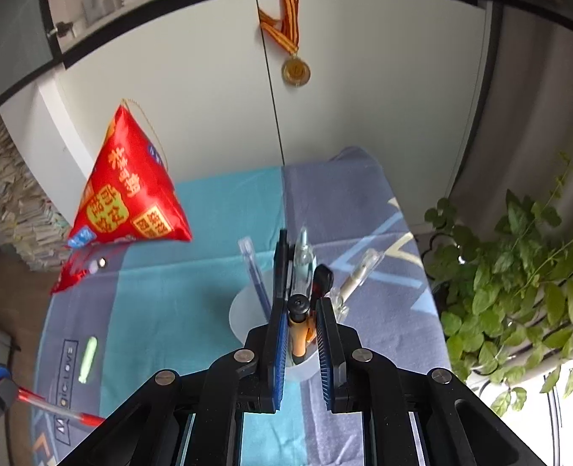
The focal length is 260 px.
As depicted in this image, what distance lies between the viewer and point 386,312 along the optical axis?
25.1 centimetres

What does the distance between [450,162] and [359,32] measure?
48.0 cm

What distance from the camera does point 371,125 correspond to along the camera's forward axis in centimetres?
58.0

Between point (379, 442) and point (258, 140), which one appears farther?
point (258, 140)

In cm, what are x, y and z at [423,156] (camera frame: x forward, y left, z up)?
(64.6, -38.8, 22.2)

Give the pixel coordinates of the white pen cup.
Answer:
[253, 320]

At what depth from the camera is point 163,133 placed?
566mm

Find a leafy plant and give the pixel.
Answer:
(536, 283)

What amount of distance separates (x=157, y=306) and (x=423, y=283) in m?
0.321

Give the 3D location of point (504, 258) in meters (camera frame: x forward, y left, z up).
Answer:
(0.313, -0.354, -0.040)

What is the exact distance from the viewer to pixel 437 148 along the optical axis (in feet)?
2.042

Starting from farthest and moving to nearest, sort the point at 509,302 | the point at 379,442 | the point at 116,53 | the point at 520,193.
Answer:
1. the point at 520,193
2. the point at 116,53
3. the point at 509,302
4. the point at 379,442

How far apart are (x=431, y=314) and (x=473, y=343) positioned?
0.293 metres

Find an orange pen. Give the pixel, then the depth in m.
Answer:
(300, 324), 0.119 m

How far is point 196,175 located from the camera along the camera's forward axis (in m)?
0.675

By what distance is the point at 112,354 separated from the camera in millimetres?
252

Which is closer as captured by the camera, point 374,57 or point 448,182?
point 374,57

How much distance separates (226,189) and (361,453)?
1.318 feet

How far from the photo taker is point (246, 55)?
441 millimetres

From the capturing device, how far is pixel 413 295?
0.836 feet
